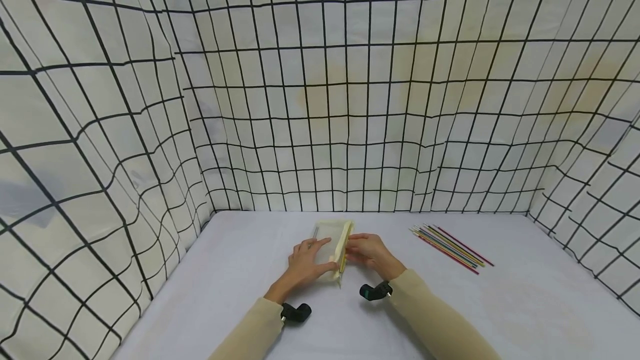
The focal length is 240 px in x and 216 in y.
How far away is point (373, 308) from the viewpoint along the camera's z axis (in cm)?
50.6

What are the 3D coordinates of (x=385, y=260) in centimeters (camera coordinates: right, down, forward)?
(11.2, 18.5, 50.2)

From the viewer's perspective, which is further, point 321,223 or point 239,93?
point 321,223

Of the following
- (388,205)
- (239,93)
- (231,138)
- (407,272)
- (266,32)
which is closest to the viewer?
(407,272)

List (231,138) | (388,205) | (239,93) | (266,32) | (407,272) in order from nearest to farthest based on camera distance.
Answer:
1. (407,272)
2. (266,32)
3. (239,93)
4. (231,138)
5. (388,205)

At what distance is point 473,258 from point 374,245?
11.04 inches

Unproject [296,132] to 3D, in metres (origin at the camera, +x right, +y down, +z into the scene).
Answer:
(-0.092, -0.139, 0.645)

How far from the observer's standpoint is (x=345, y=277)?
1.874 ft

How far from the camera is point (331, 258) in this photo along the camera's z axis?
571 millimetres

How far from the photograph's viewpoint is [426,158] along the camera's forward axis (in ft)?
2.187

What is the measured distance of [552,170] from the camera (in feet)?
2.286

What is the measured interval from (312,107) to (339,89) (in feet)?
0.266

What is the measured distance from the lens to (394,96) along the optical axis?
1.972 feet

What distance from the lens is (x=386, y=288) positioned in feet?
1.557

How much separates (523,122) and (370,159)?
386 mm

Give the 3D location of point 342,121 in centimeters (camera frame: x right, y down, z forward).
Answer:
(2.9, -16.9, 63.6)

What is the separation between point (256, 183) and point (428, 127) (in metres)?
0.512

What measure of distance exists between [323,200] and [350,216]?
0.103 metres

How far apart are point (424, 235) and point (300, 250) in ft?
1.141

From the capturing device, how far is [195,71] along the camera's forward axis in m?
0.593

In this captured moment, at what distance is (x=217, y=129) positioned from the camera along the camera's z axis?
67.8 cm

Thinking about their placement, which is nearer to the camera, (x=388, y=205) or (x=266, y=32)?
(x=266, y=32)
